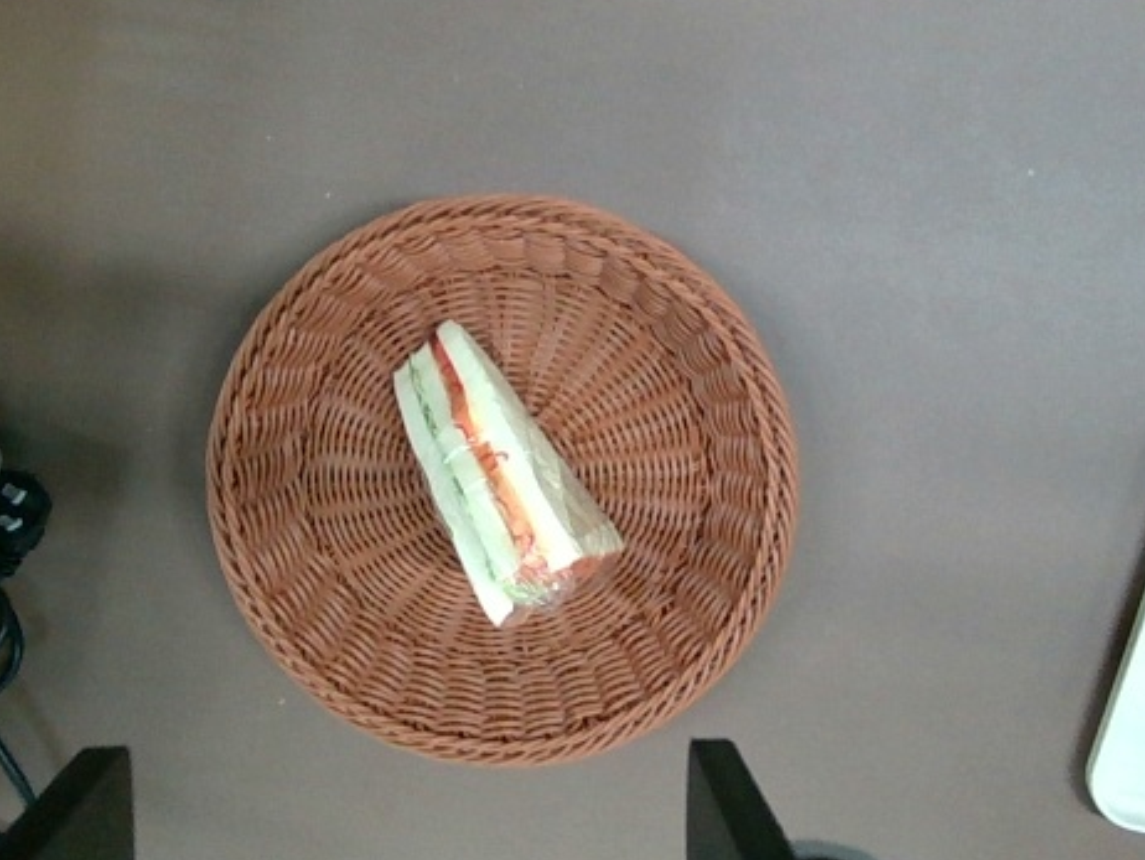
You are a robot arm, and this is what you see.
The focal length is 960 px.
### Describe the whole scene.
A round brown wicker basket sits on a plain grey surface with a wrapped sandwich inside it. Dark gripper fingers show at the bottom edge, a black cable and connector are at the left, and part of a white object with a rounded corner is at the right.

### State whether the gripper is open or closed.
The gripper is open.

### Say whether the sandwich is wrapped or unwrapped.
Wrapped in clear film

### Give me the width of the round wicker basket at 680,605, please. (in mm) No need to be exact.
292 millimetres

